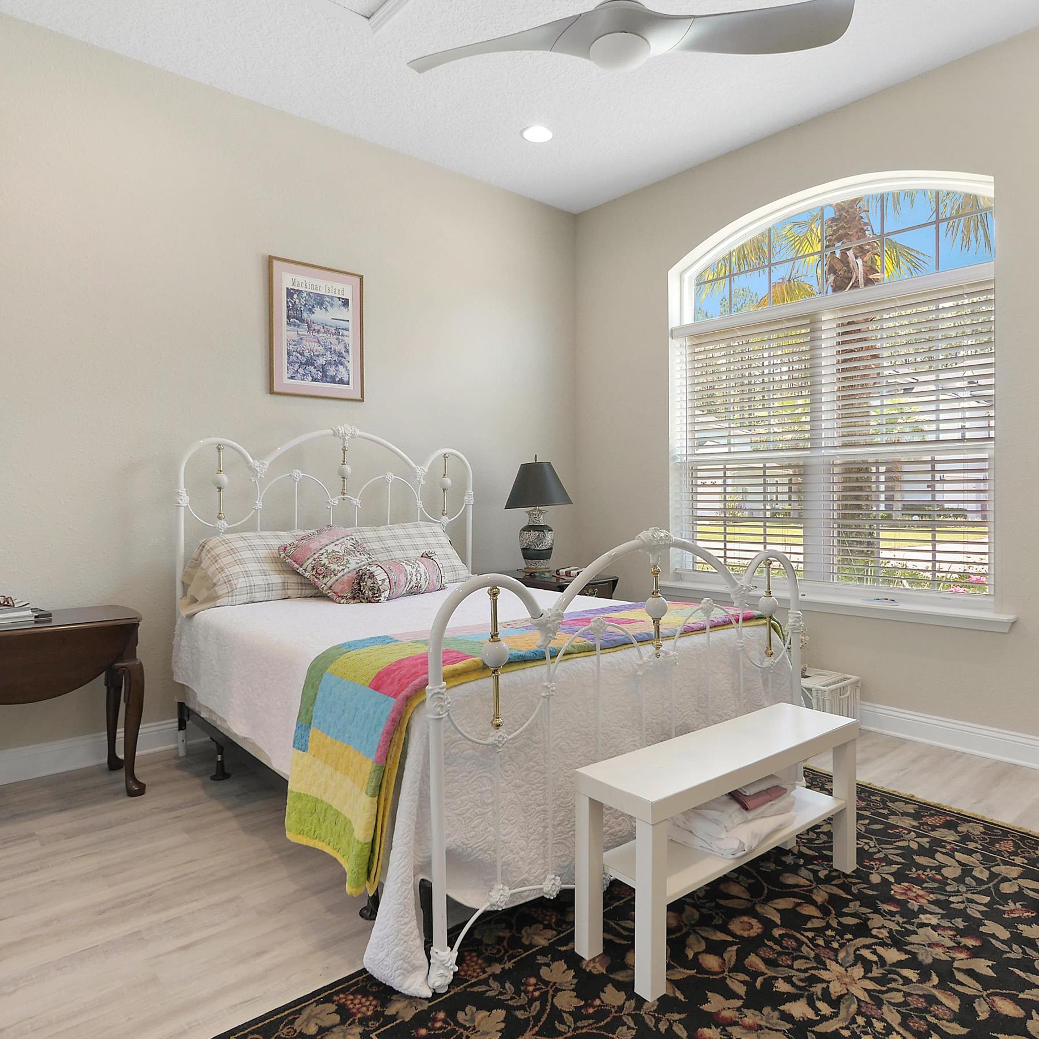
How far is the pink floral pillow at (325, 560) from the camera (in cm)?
329.9
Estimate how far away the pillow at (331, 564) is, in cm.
329.9
